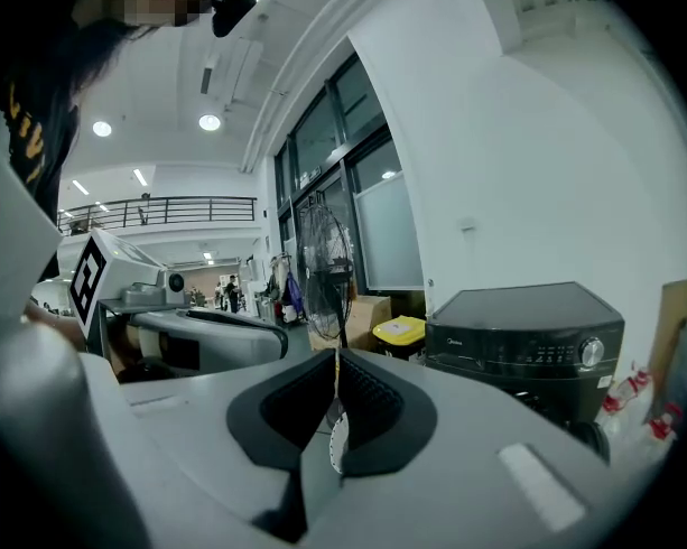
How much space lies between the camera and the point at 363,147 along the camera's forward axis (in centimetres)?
177.2

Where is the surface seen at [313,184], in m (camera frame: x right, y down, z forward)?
(-0.495, -1.490, 2.550)

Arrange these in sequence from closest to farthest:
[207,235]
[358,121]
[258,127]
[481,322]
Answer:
[481,322] < [358,121] < [258,127] < [207,235]

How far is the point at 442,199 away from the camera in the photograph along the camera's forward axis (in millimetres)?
1023

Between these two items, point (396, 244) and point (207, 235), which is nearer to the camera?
point (396, 244)

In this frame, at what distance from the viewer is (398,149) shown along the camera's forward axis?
1.158 m

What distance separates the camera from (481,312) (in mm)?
472

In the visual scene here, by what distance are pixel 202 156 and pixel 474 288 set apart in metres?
6.066

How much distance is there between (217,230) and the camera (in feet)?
12.393

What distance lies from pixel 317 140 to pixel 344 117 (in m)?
0.717

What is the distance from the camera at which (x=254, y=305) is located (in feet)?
14.161

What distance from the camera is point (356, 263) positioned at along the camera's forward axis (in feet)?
6.920

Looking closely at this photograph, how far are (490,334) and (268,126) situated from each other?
4861 mm

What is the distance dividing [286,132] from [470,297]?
453.5 centimetres

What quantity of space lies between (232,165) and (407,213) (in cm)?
512.4

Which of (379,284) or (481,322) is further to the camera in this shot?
(379,284)

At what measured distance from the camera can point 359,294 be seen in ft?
7.011

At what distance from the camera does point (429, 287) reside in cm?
74.6

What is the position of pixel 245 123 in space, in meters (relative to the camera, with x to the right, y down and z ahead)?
(-2.365, -3.671, 2.872)

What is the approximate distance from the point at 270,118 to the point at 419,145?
12.088ft

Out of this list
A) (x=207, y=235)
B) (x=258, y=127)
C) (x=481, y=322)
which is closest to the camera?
(x=481, y=322)

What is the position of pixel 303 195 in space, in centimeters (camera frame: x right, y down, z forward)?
(-73.4, -144.4, 285.4)

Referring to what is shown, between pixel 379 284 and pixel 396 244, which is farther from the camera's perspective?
pixel 379 284
